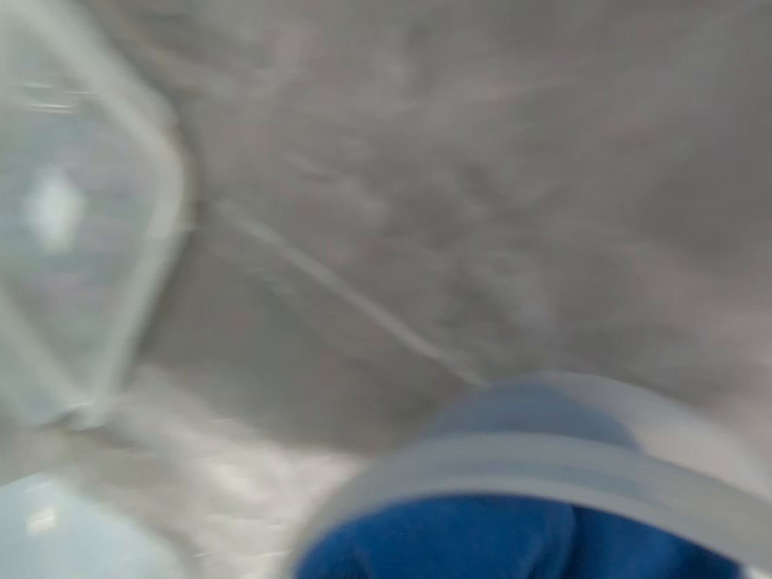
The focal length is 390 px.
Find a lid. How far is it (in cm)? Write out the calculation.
Pixel: (58, 224)
Endpoints: (28, 422), (88, 24)
Size in pixels = sqrt((88 - 28)**2 + (422 - 24)**2) = 402 px
Physical size ~ 25.1 cm
Distance from the camera = focal length * physical size / size in pixels = 390 * 25.1 / 402 = 24.4 cm
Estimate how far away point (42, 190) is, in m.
0.230
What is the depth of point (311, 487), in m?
0.195
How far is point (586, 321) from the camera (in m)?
0.134
